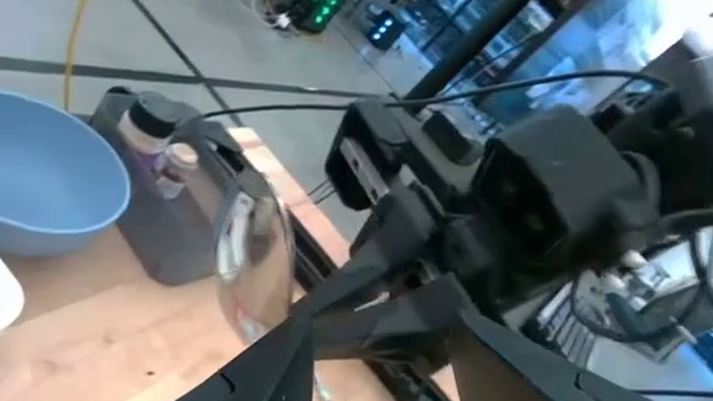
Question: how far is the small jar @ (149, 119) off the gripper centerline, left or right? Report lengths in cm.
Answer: left: 18.5 cm

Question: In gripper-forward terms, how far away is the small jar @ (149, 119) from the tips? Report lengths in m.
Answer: 0.360 m

